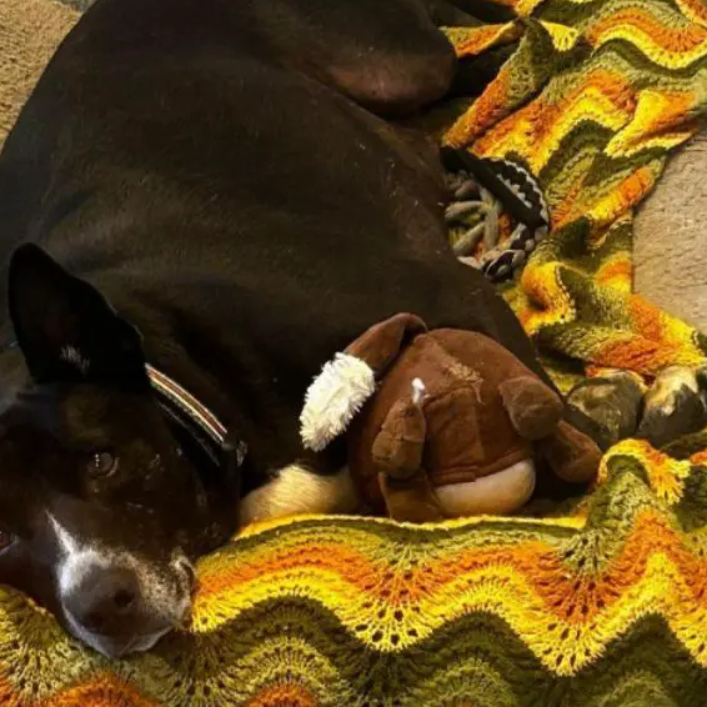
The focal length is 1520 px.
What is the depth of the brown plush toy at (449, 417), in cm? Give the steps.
Opposite edges: (301, 440), (596, 440)
Real size ≈ 30.6 cm
Size in the image = 596 − 301 = 295 px
Distance = focal length × real size ÷ size in the image = 1520 × 30.6 ÷ 295 = 157.7 cm
